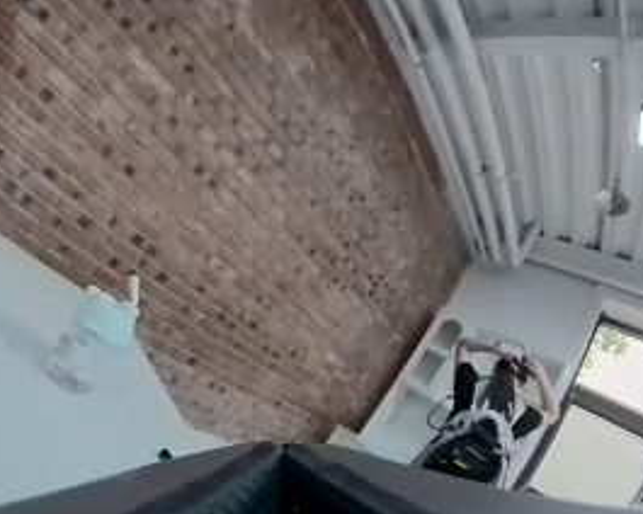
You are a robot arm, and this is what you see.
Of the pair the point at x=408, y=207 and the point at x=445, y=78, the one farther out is the point at x=408, y=207.
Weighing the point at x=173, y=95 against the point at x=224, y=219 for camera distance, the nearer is the point at x=173, y=95.
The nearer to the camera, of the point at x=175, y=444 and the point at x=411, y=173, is the point at x=175, y=444.
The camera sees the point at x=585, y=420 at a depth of 2.6 m.
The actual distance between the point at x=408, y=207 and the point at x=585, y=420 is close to 2.3 m.
